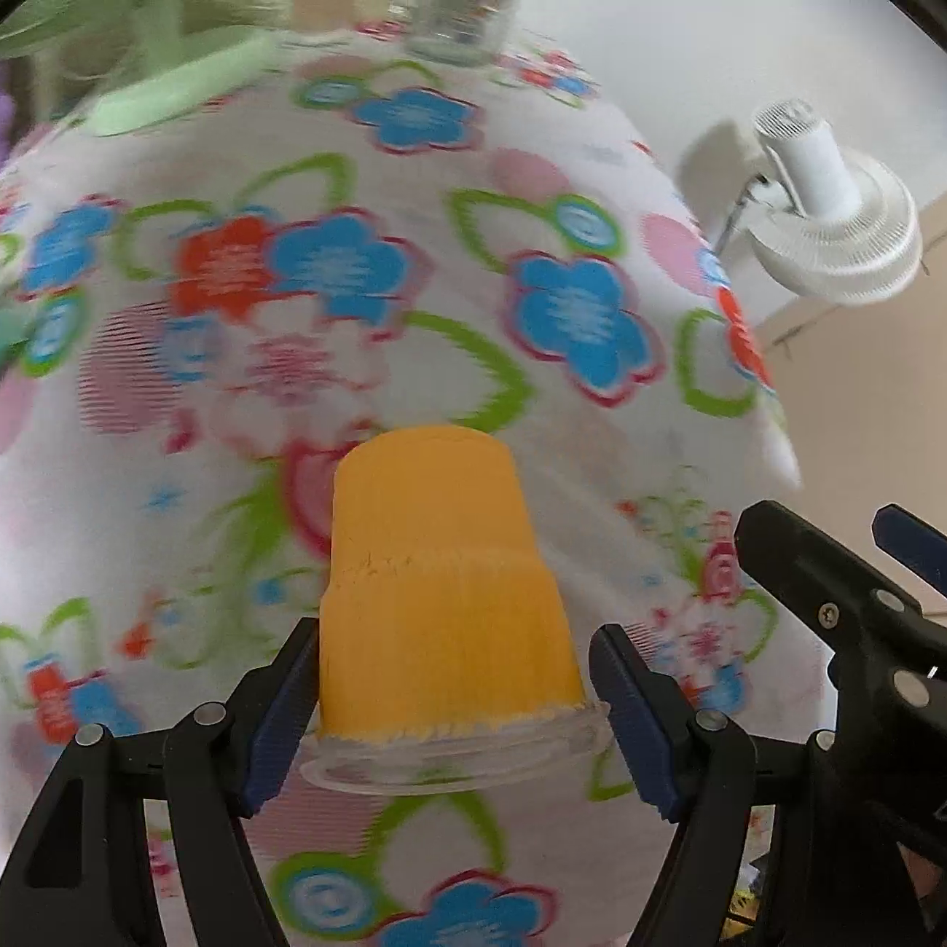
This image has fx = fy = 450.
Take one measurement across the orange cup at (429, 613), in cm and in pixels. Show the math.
Physical size ~ 5.6 cm
Endpoints: (320, 646), (553, 576)
Apparent size = sqrt((553 - 320)**2 + (646 - 576)**2) = 243 px
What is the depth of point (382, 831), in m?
0.139
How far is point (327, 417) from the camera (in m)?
0.161
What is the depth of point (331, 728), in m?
0.087
